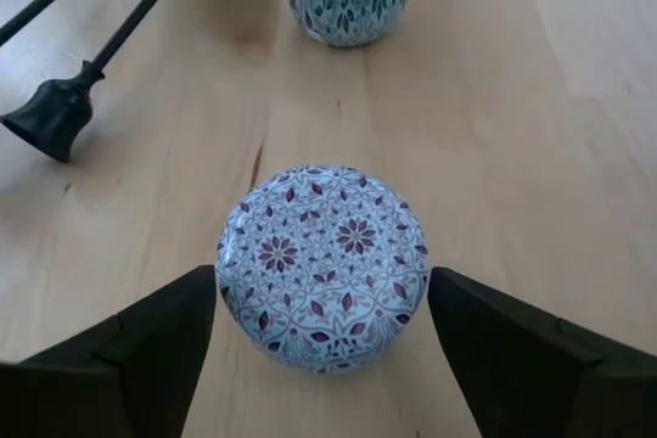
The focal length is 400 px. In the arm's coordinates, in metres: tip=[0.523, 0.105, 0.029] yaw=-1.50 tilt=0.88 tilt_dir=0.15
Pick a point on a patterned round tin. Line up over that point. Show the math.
Patterned round tin: at (325, 268)
Spot straight below the gripper: (328, 283)
Offset right in the picture ≈ -0.001 m
Offset up in the picture ≈ -0.001 m
Picture right, in the arm's axes = (cos(yaw), sin(yaw)) = (cos(-1.50), sin(-1.50)) = (0.071, -0.997)
Picture up, in the arm's axes = (-sin(yaw), cos(yaw)) = (0.997, 0.071)
Move = offset right * picture right + offset up * picture up = -0.001 * (0.071, -0.997) + (-0.001) * (0.997, 0.071) = (-0.001, 0.001) m
Goal = tip + move = (0.523, 0.105) + (-0.001, 0.001) = (0.522, 0.106) m
Length of the move = sqrt((-0.001)^2 + 0.001^2) = 0.001 m
Lined up to begin with (within 0.02 m)? 0.001 < 0.02, so yes
